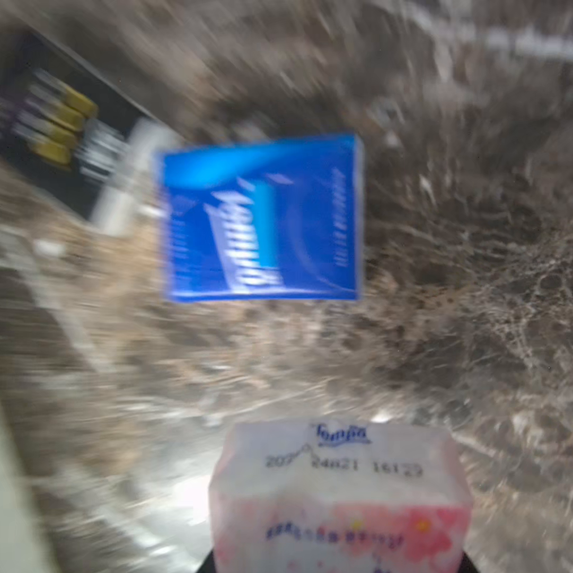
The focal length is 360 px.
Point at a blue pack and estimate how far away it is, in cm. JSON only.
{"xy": [264, 204], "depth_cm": 12.8}
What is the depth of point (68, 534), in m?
0.197
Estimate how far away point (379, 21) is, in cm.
13.8
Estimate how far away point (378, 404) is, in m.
0.164
